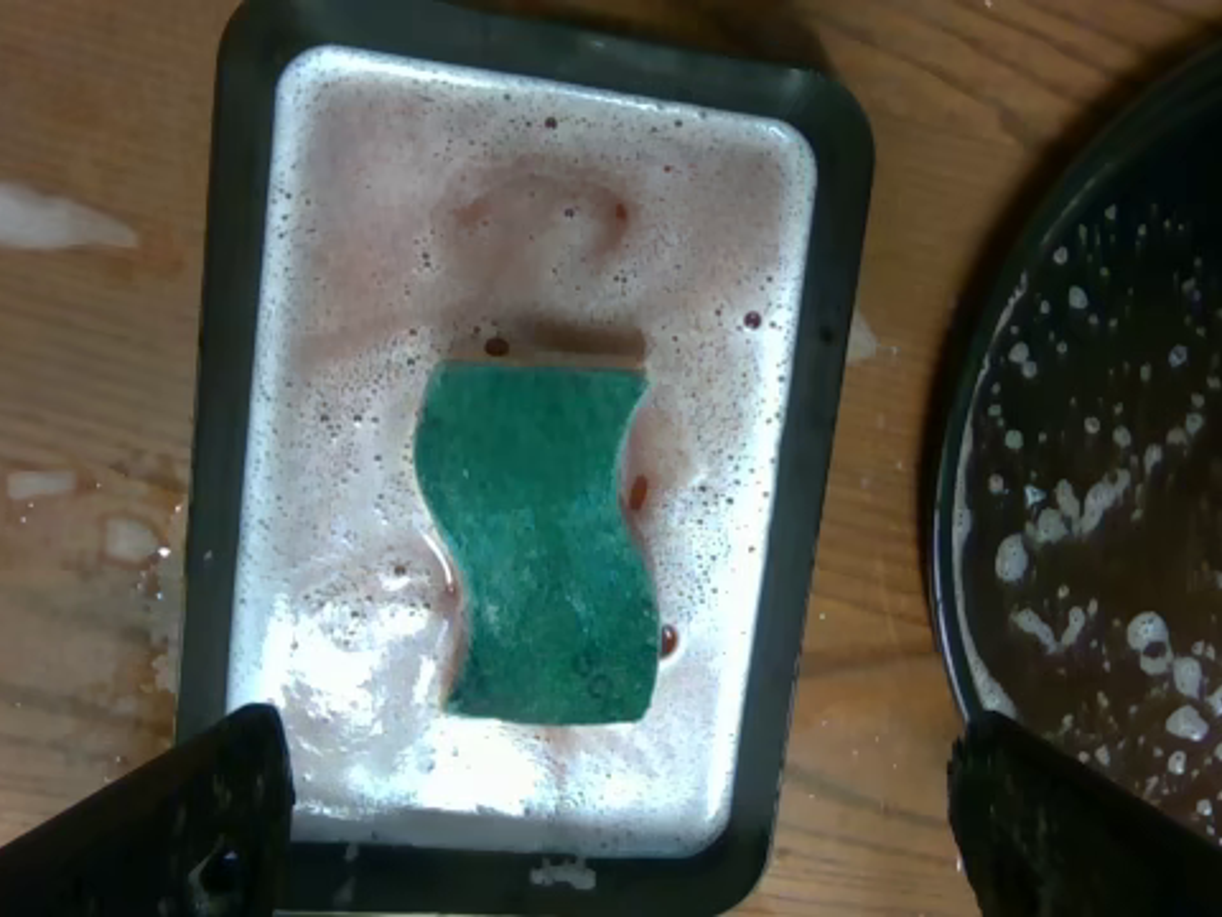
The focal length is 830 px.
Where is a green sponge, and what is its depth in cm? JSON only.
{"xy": [523, 424], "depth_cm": 25.2}
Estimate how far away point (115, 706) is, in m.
0.274
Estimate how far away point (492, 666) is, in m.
0.260
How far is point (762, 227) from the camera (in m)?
0.275
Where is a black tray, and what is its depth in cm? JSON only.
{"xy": [393, 877], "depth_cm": 27.1}
